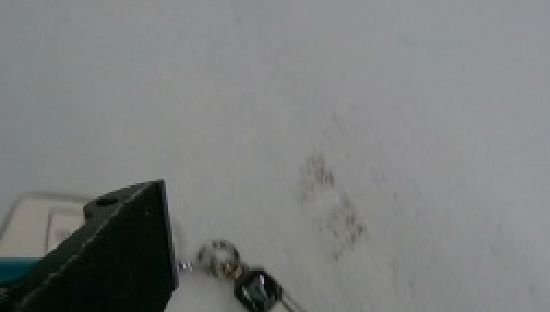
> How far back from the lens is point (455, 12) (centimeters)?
28.1 cm.
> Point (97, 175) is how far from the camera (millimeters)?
232 mm.
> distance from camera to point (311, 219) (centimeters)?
21.6 cm.
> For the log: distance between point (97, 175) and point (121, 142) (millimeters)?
19 mm.
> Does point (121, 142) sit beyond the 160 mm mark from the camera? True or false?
True.
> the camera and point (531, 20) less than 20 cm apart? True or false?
False.
